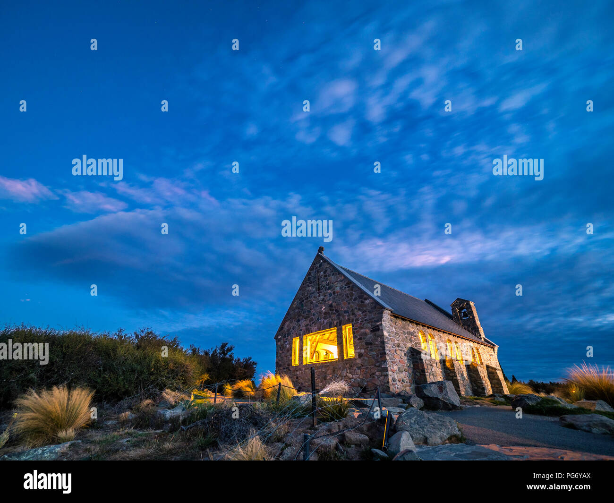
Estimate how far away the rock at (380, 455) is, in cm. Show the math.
Edges: (372, 456), (389, 456)
Real size: about 28.0 cm
Apparent size = 389 - 372 = 17 px
Focal length: about 280 px
Distance from the camera = focal length * real size / apparent size = 280 * 28.0 / 17 = 461.2 cm
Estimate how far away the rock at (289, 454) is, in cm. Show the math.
Edges: (279, 456), (297, 456)
Real size: about 30.1 cm
Apparent size = 297 - 279 = 18 px
Distance from the camera = focal length * real size / apparent size = 280 * 30.1 / 18 = 468.2 cm
